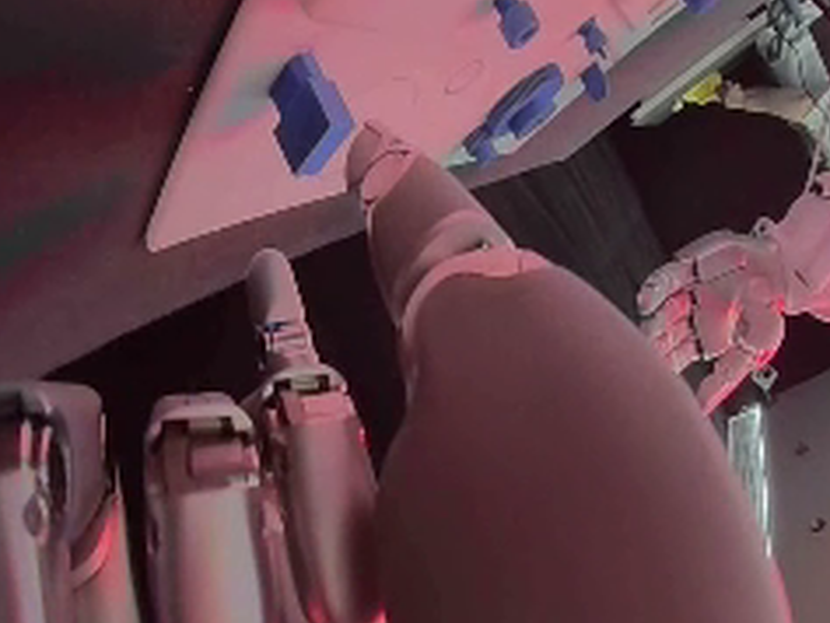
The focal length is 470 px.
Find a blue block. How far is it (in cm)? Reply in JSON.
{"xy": [313, 124], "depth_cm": 12.6}
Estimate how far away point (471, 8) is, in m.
0.141
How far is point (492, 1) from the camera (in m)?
0.144
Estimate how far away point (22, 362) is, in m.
0.176
